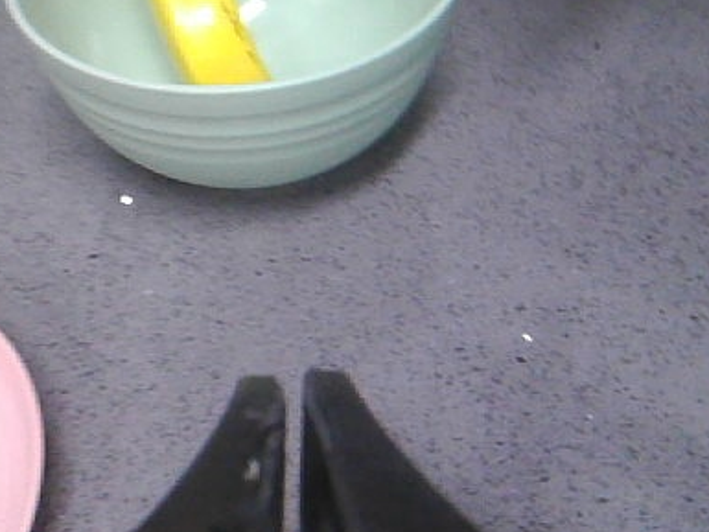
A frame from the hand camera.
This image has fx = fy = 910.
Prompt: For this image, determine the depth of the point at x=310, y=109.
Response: 336 mm

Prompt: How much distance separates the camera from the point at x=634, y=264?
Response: 391 mm

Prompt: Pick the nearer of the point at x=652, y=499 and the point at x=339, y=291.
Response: The point at x=652, y=499

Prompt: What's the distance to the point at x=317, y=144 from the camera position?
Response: 357 mm

